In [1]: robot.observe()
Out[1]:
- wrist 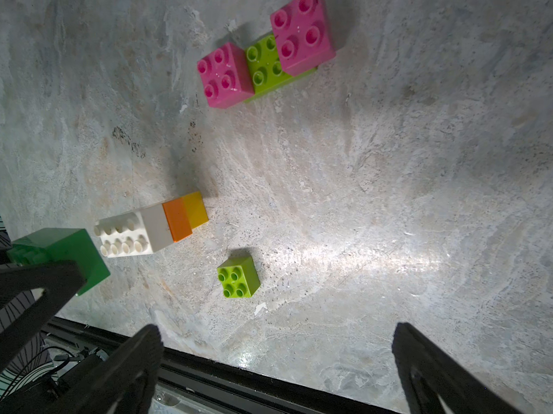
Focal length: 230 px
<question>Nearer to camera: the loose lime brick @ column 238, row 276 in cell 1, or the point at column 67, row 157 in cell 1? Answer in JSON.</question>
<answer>{"estimate": "loose lime brick @ column 238, row 276 in cell 1"}</answer>
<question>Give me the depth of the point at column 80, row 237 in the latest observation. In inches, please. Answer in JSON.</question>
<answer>{"estimate_in": 5.2}</answer>
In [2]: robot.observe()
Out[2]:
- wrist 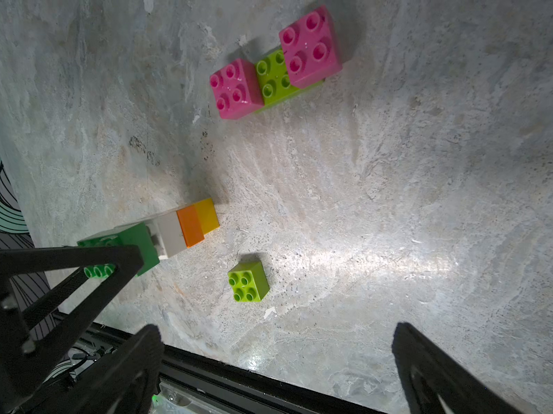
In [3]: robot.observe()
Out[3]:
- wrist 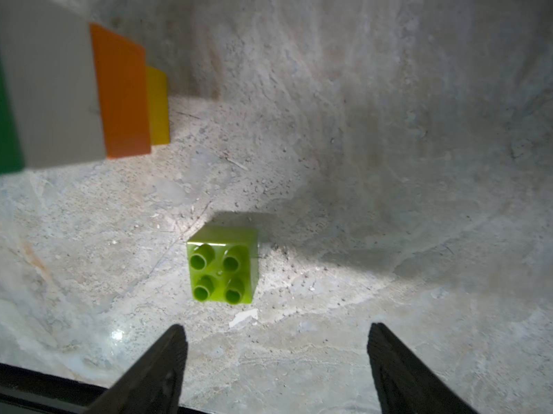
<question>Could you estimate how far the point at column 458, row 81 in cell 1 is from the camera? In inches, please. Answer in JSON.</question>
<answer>{"estimate_in": 5.4}</answer>
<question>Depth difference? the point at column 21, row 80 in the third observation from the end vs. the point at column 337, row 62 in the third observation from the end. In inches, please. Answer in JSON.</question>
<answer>{"estimate_in": 6.6}</answer>
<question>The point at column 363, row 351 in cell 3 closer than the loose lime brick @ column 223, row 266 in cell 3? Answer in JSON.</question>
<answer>{"estimate": false}</answer>
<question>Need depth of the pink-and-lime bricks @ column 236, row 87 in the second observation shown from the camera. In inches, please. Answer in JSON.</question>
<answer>{"estimate_in": 6.8}</answer>
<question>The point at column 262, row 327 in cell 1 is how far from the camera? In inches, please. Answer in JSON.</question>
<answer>{"estimate_in": 10.1}</answer>
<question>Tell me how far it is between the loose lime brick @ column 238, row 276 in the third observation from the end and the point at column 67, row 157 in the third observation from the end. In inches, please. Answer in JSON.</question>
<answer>{"estimate_in": 12.4}</answer>
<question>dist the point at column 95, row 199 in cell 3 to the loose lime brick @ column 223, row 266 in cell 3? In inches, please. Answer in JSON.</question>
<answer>{"estimate_in": 3.5}</answer>
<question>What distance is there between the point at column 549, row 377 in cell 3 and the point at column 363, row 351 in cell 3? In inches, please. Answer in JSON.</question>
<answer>{"estimate_in": 4.0}</answer>
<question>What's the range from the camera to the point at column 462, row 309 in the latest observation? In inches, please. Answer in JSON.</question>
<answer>{"estimate_in": 5.0}</answer>
